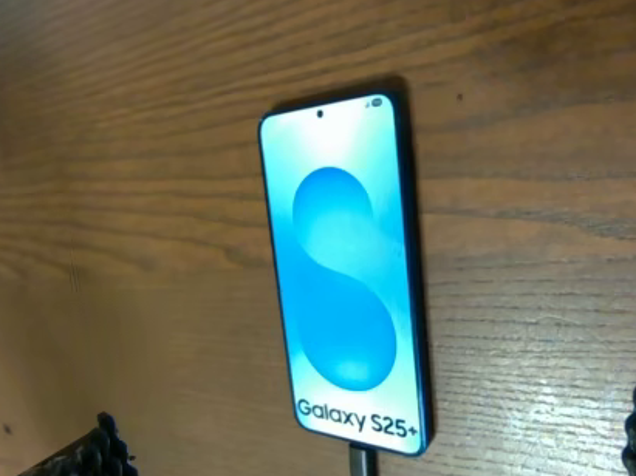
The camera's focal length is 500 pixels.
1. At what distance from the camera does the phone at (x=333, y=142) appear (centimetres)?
Roughly 21.2 cm.
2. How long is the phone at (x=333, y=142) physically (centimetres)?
I make the phone at (x=333, y=142) about 15.5 cm.
